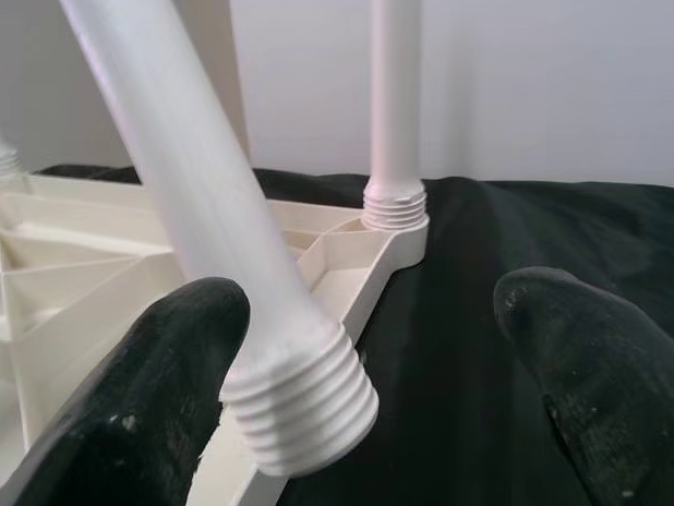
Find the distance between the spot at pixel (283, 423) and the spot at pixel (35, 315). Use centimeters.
26.3 centimeters
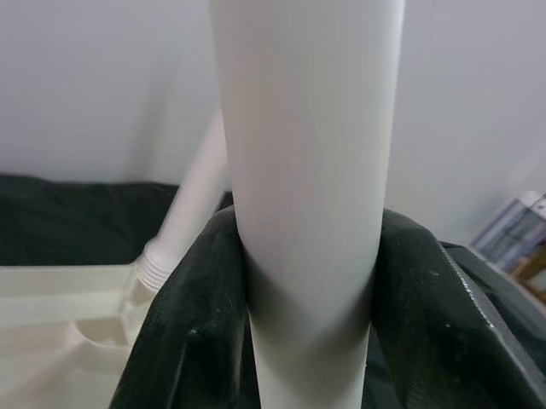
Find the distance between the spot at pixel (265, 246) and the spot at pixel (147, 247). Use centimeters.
30.5 centimeters
